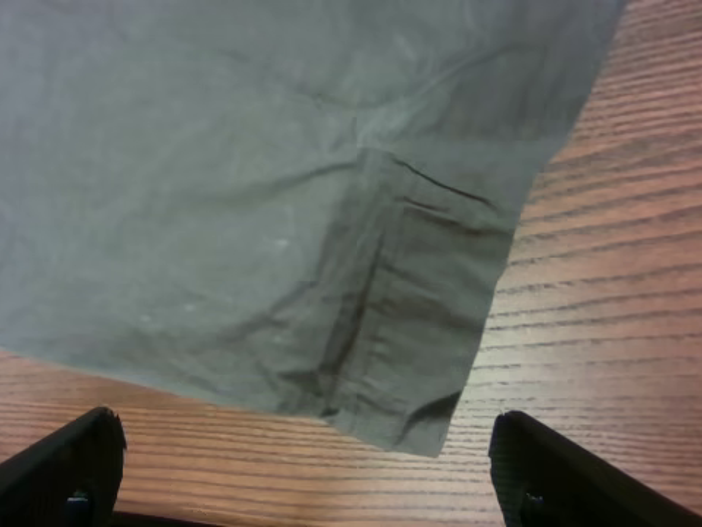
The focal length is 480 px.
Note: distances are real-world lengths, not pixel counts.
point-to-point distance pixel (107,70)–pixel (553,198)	19.3 centimetres
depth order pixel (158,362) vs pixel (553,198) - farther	pixel (158,362)
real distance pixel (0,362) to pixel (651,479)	35.6 centimetres
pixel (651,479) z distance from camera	21.6 centimetres
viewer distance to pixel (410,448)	23.6 centimetres
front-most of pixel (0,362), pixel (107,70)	pixel (107,70)
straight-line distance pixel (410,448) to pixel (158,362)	13.6 centimetres
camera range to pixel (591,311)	19.6 centimetres
